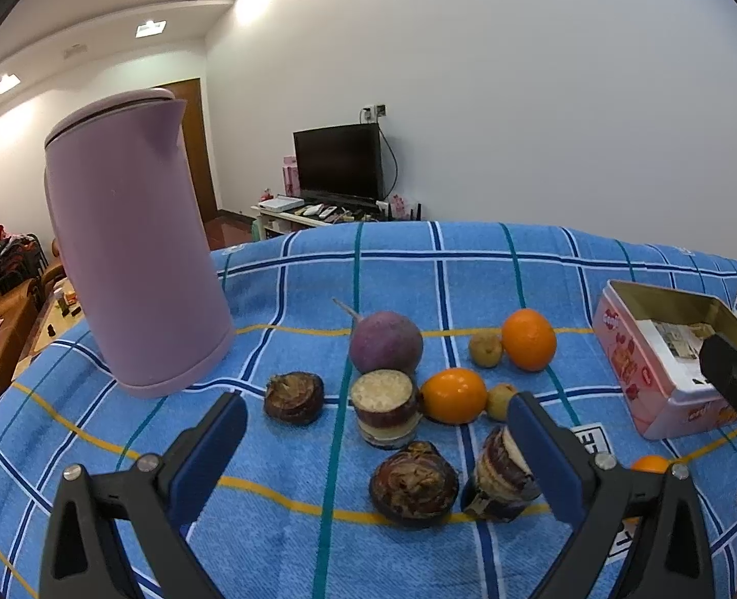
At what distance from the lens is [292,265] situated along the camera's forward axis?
12.40 inches

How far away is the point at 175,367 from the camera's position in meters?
0.214

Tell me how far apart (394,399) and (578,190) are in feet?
4.351

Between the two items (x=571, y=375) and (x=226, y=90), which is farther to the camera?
(x=226, y=90)

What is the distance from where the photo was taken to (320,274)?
12.03 inches

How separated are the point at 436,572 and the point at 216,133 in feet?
14.493

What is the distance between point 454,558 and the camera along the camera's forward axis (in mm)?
108

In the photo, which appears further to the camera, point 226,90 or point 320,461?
point 226,90

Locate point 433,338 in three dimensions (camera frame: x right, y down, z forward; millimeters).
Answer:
(55, 33, 261)

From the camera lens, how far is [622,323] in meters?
0.197

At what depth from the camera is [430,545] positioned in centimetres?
11.5

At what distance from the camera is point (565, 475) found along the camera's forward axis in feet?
0.193

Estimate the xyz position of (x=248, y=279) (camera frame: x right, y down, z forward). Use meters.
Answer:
(-0.131, -0.023, 0.324)

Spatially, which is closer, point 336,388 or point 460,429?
point 460,429

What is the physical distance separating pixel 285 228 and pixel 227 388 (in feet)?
6.792

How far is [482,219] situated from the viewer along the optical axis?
143.7 centimetres

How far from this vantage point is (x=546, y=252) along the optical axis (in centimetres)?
29.1

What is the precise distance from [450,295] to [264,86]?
2.932 m

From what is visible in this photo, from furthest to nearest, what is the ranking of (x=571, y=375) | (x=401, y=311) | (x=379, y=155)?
(x=379, y=155)
(x=401, y=311)
(x=571, y=375)

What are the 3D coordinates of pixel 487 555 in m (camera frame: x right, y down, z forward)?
(0.057, 0.124, 0.105)

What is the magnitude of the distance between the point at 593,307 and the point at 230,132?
12.641 feet

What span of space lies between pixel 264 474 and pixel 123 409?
0.155 meters

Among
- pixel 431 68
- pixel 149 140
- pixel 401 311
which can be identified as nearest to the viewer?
pixel 149 140
